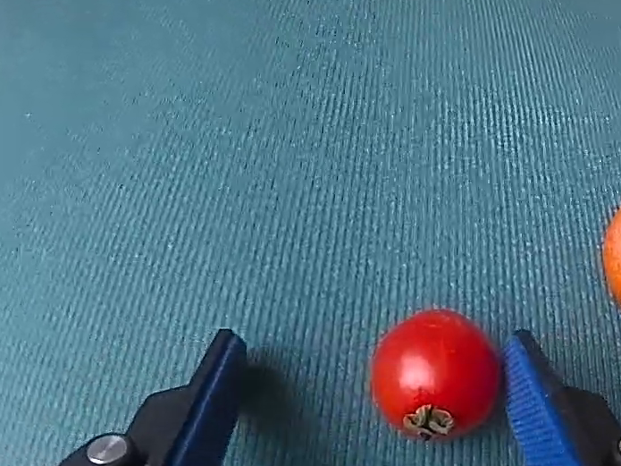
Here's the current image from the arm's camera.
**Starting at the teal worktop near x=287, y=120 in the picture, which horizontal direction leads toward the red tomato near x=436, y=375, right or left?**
right

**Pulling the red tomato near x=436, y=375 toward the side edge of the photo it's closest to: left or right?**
right

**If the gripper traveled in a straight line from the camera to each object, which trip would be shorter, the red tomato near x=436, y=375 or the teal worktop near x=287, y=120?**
the red tomato

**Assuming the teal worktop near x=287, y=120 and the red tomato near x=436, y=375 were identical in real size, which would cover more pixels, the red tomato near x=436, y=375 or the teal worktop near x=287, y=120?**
the red tomato

